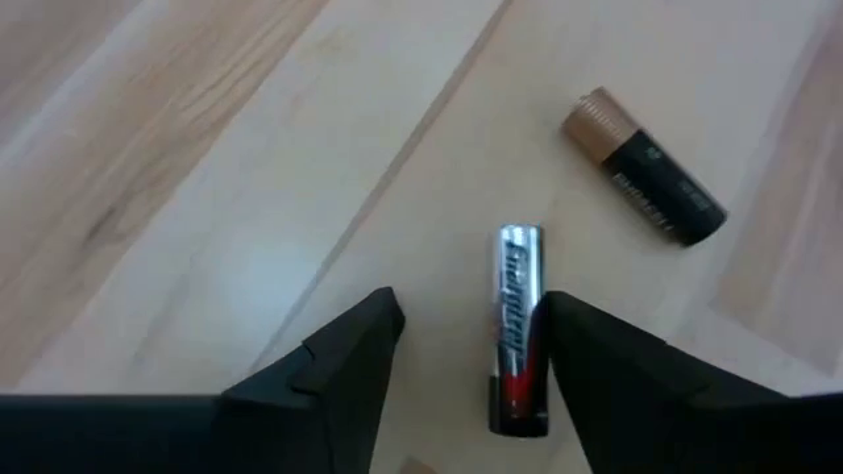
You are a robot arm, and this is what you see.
- can u tell if the silver battery at x=515, y=323 is left or right of gripper
- Right
- How far is the silver battery at x=515, y=323 from me, looking through this camera?
- ~0.099 m
